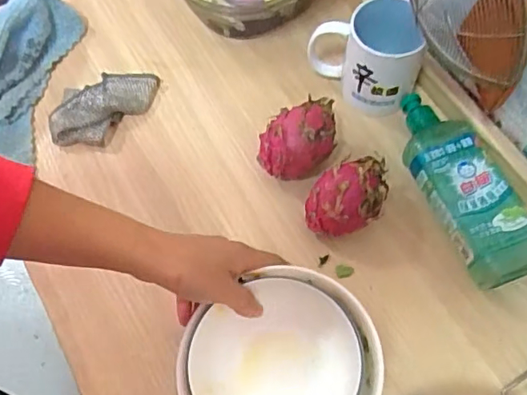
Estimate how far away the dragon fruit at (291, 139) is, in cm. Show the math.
Opposite edges: (308, 98), (308, 178)
Physical size: about 8.3 cm
Size in pixels = 178 - 98 = 80 px
Focal length: about 540 px
Depth = focal length * physical size / size in pixels = 540 * 8.3 / 80 = 56.0 cm
